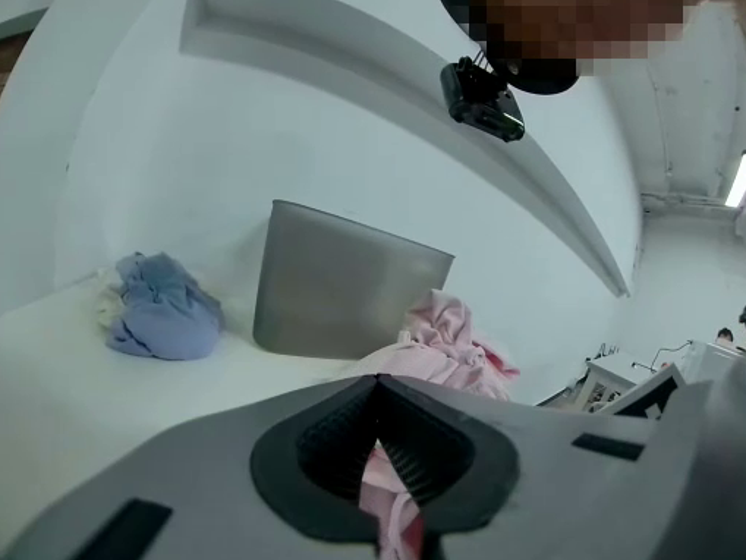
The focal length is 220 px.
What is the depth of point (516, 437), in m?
0.046
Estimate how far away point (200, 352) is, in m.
0.252
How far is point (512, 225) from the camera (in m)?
0.825
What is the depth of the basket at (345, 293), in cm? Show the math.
True span ≈ 23.2 cm
Edges: (331, 358), (365, 224)
Apparent span = √((365 − 331)² + (358 − 224)²) = 138 px
Depth = focal length × true span / apparent span = 220 × 23.2 / 138 = 37.0 cm
